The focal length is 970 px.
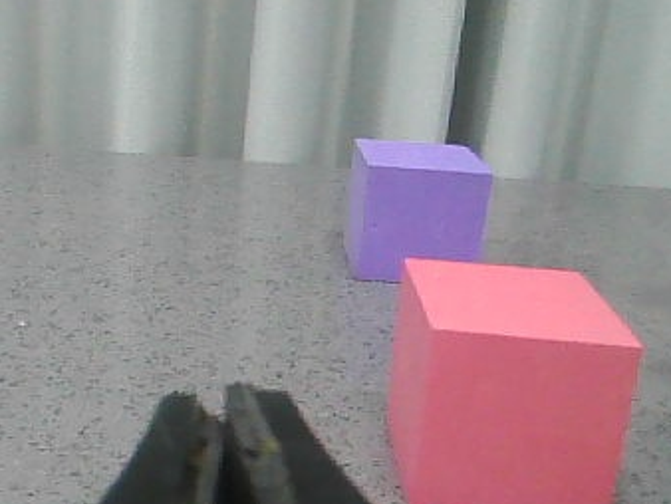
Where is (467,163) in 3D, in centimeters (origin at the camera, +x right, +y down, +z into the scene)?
(6.5, -4.4, 49.4)

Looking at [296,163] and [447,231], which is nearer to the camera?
[447,231]

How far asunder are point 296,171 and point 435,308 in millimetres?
400

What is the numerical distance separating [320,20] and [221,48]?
0.076 m

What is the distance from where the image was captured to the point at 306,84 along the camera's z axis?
0.707 m

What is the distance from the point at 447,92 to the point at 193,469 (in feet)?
2.085

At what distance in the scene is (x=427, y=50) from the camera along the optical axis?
701 mm

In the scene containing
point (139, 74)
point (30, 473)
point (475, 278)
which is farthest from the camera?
point (139, 74)

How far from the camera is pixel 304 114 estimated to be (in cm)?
71.2

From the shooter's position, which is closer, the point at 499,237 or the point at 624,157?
the point at 499,237

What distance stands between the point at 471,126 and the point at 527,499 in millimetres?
473

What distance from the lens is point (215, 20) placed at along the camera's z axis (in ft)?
2.318

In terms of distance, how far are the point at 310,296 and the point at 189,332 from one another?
75 millimetres

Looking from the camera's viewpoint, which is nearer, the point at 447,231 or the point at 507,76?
the point at 447,231

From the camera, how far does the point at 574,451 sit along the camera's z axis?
0.983 ft

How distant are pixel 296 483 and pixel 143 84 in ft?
2.038

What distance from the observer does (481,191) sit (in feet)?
1.593

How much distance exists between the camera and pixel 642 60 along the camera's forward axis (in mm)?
736

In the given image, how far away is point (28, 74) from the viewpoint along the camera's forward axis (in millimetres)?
698

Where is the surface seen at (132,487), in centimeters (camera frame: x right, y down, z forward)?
(-2.0, 2.3, 9.4)

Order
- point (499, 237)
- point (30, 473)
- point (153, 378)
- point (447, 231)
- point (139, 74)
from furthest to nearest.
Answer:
point (139, 74) > point (499, 237) > point (447, 231) > point (153, 378) > point (30, 473)

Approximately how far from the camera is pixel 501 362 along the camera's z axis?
28.9 cm

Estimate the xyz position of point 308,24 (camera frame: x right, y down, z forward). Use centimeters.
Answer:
(-1.9, -16.2, 69.4)
